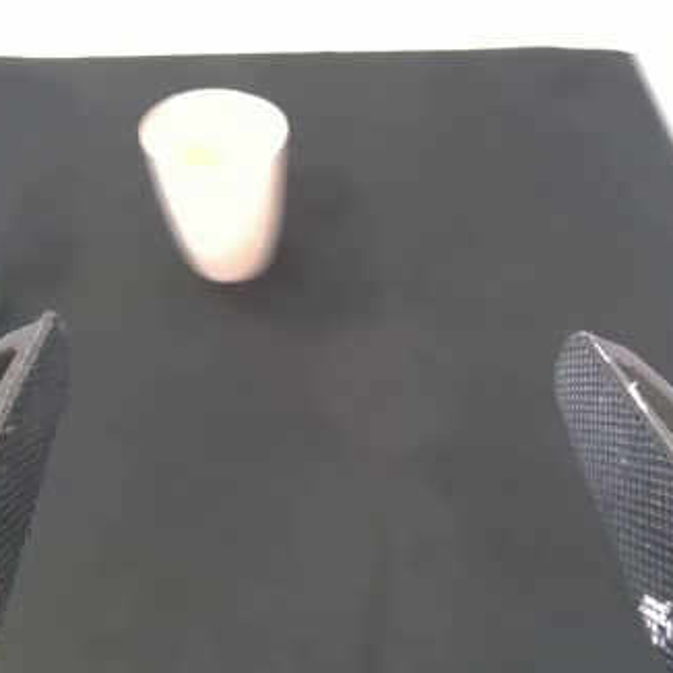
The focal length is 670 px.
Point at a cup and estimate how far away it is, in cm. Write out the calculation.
Location: (213, 133)
Edges: (213, 89), (213, 279)
Apparent span = 279 − 89 = 190 px
True span ≈ 12.0 cm
Depth = focal length × true span ÷ apparent span = 670 × 12.0 ÷ 190 = 42.3 cm
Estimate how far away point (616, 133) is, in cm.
54.2
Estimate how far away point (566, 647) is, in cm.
31.7
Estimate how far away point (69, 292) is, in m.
0.469
